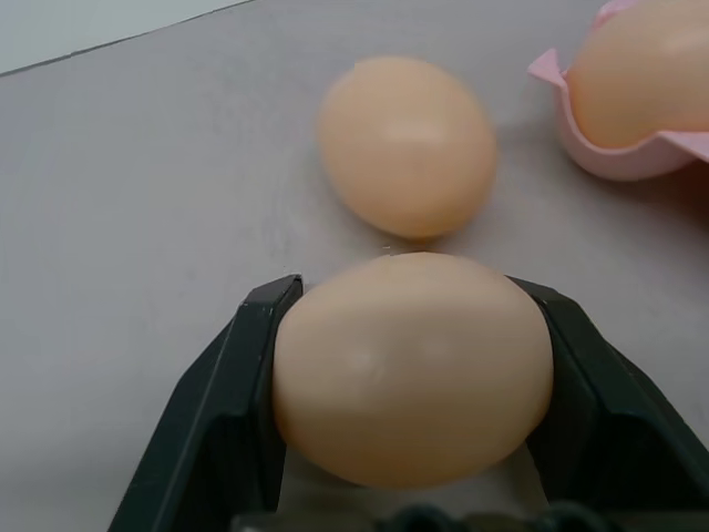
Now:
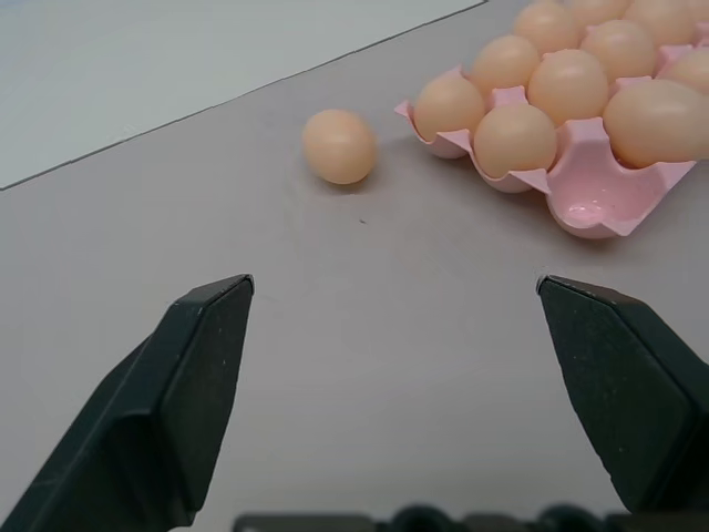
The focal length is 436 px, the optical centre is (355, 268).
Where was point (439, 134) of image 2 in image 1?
[663, 136]
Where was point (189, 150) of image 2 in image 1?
[60, 125]
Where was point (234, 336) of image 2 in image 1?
on the gripper
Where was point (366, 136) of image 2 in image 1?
[486, 127]
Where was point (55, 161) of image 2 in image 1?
out of view
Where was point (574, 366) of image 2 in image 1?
on the gripper
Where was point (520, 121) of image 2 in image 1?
out of view
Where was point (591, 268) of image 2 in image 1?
out of view
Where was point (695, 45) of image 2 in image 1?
out of view
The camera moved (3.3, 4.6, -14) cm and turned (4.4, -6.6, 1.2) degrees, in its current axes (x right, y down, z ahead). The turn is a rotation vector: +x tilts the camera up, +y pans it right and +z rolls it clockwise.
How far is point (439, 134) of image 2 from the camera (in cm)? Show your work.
Same point in image 1: (663, 136)
Lens distortion: too large to triangulate
Depth ≈ 22.5 cm
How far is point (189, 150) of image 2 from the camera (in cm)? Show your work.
Same point in image 1: (60, 125)
Lens distortion: small
Corrected for the turn = (60, 125) rotated by (-4.4, 6.6, -1.2) degrees = (131, 174)
Parallax in x = 131 − 189 = -58 px
Pixels from centre = 131 − 355 = -224 px
Depth = (focal length × move right − pixels from centre × move ahead) ÷ parallax = (436 × 3.3 − (-224) × (-14)) ÷ (-58) = (1438.8 − 3136) ÷ (-58) = -1697.2 ÷ (-58) = 29.3 cm
